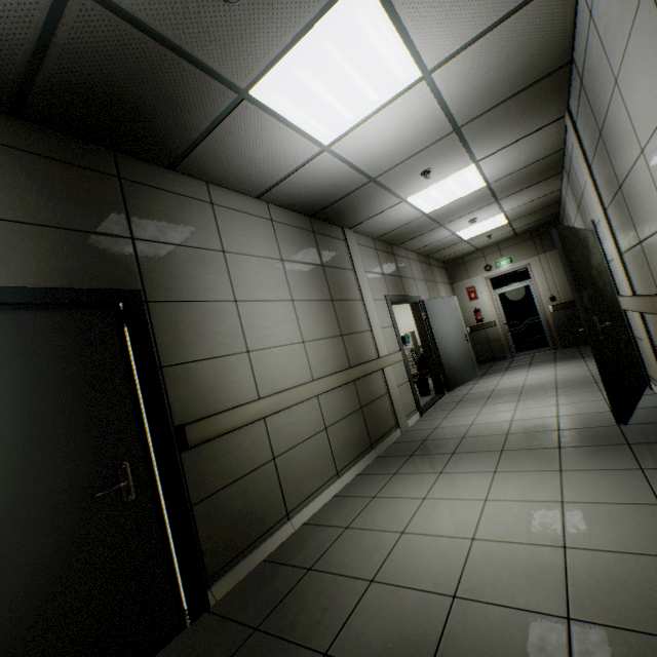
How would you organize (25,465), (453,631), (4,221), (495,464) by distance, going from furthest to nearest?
(495,464), (4,221), (25,465), (453,631)

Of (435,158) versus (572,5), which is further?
(435,158)

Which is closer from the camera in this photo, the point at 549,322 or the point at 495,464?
the point at 495,464

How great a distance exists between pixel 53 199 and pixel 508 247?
10.0 metres

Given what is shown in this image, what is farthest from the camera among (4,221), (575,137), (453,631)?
(575,137)

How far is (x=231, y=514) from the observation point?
8.09 ft

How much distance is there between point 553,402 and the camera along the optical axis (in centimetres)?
445

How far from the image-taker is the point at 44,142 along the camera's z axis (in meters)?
2.13

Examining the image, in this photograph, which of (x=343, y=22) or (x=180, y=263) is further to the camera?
(x=180, y=263)

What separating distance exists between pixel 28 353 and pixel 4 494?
693 millimetres

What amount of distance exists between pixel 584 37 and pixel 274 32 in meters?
2.25

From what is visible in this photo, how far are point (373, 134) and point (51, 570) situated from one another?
12.5 ft

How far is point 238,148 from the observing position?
110 inches

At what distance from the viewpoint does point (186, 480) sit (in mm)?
2270

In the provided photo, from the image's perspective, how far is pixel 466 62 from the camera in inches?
99.7

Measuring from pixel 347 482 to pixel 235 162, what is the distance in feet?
11.2

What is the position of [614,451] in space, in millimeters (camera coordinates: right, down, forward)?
(2398, 1029, 2756)

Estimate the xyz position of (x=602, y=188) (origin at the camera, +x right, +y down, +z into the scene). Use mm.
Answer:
(2731, -1399, 3279)

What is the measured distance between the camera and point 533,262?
8.98m

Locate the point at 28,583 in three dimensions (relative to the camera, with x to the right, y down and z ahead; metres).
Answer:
(-1.42, 1.21, 1.56)

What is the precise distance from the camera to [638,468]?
2418 millimetres

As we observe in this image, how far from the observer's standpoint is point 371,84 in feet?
8.21

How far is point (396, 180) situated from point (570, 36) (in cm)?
190
